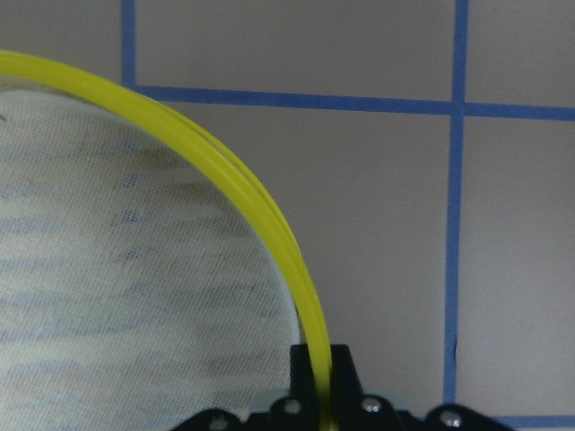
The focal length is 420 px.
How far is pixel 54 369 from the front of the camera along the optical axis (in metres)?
0.177

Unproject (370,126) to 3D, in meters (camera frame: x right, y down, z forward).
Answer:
(0.060, -0.064, 0.303)

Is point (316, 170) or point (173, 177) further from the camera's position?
point (316, 170)

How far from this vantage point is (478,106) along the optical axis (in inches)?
12.09

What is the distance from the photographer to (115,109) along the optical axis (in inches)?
4.27

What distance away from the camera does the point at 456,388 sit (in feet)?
1.050

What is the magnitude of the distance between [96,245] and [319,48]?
20.8cm

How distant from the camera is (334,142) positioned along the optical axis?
30.2 cm

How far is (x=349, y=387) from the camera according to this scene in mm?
126

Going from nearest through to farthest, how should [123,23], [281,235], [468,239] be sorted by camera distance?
[281,235]
[123,23]
[468,239]

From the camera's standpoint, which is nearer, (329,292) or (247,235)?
(247,235)

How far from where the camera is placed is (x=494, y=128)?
0.309 meters

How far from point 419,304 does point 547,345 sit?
0.353ft

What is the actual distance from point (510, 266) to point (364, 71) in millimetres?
183

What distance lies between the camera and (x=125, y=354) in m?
0.177

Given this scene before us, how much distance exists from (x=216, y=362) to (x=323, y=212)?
0.158 meters

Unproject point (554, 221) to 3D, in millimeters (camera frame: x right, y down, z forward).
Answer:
(203, 5, 316)

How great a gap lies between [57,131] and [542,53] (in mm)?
326

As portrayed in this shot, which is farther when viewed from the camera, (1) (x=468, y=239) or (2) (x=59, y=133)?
(1) (x=468, y=239)

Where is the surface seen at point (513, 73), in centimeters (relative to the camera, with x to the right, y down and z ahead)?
(16.7, -10.5, 30.7)

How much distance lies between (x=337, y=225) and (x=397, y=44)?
137 millimetres

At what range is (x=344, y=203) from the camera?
1.002 feet

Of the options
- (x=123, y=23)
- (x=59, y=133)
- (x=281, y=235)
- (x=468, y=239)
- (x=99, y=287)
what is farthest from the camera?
(x=468, y=239)
